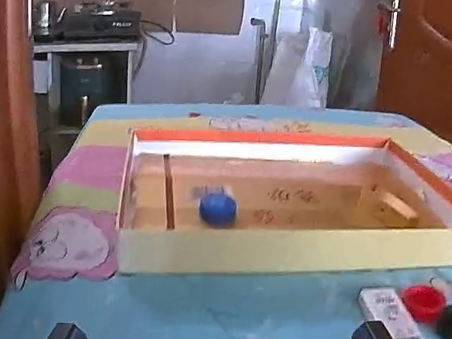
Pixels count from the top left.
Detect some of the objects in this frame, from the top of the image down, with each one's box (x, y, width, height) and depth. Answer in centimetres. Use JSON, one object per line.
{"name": "white plastic bag", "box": [261, 28, 72, 81], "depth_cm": 170.2}
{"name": "blue ball", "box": [199, 191, 38, 36], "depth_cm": 38.3}
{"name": "red bottle cap", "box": [399, 284, 47, 40], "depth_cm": 29.9}

